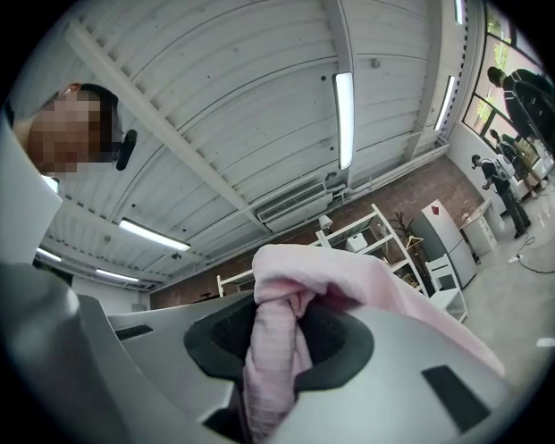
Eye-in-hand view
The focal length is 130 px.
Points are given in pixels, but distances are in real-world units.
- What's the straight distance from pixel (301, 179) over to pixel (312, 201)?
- Pixel (301, 179) and pixel (312, 201) sit about 0.54 m from each other.
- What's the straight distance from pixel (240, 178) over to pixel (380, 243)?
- Pixel (240, 178) and pixel (380, 243) sit about 2.49 m from each other.
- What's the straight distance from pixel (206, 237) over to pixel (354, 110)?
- Pixel (206, 237) and pixel (354, 110) sit about 3.70 m from each other.
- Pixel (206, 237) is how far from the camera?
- Along the camera's viewing axis, pixel (206, 237) is 3.12 m out.
